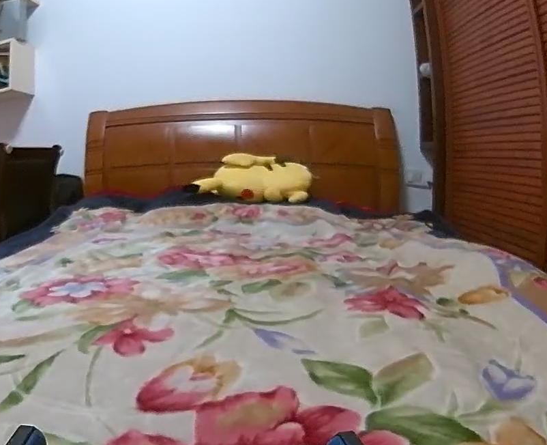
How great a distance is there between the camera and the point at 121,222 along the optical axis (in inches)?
58.23

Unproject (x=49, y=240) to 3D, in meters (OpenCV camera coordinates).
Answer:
(-0.683, 0.034, 1.165)

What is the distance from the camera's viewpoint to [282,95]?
196.2 cm

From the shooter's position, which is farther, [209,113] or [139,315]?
[209,113]

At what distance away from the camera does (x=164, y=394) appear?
0.351 m

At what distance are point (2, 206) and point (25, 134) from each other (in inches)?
37.40

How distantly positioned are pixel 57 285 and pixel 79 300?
125mm

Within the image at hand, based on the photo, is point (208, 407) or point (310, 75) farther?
point (310, 75)

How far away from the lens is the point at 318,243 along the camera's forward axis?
3.839ft

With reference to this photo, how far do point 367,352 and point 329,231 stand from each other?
0.914 metres

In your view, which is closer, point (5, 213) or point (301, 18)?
point (5, 213)

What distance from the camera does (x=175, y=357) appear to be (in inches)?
16.95

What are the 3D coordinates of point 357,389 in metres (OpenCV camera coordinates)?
(0.084, 0.153, 0.373)

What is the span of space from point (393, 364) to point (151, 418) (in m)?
0.259

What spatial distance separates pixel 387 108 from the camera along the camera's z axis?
6.498 feet

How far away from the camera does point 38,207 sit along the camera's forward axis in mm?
1435

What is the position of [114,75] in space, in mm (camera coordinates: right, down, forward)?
(-745, -772, 1919)

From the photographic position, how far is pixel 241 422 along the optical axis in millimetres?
315

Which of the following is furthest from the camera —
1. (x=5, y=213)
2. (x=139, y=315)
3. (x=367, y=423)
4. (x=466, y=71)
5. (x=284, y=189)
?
(x=284, y=189)

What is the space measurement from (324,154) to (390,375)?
1564mm

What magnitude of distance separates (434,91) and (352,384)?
148.7 cm

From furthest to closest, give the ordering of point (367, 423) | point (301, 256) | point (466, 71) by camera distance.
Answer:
point (466, 71)
point (301, 256)
point (367, 423)

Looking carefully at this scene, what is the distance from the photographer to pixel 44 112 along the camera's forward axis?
191.9 cm
